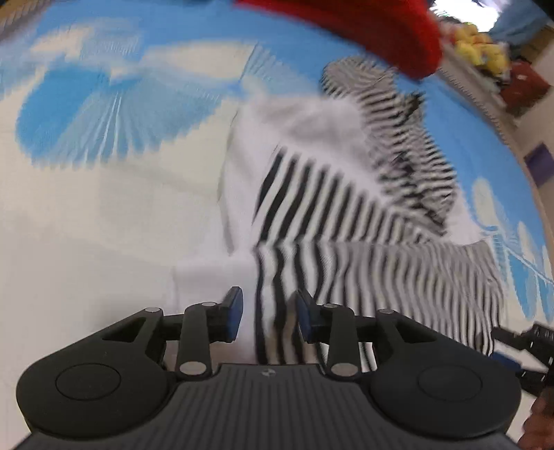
| the spot at pixel (297, 267) distance from lens | 206 mm |
| line length the spot at pixel (91, 175) to the folded red garment at (364, 31) | 669 mm |
| the spot at pixel (438, 235) depth | 298 mm |
| distant one of the spot at pixel (164, 92), the folded red garment at (364, 31) | the folded red garment at (364, 31) |
| the spot at pixel (333, 214) or the spot at pixel (233, 245) nearer camera | the spot at pixel (233, 245) |
| depth of the spot at pixel (310, 90) | 341 mm |
| the spot at pixel (91, 175) observed depth | 184 mm |
| true distance the spot at pixel (333, 214) to the spot at pixel (438, 235) | 177 mm |
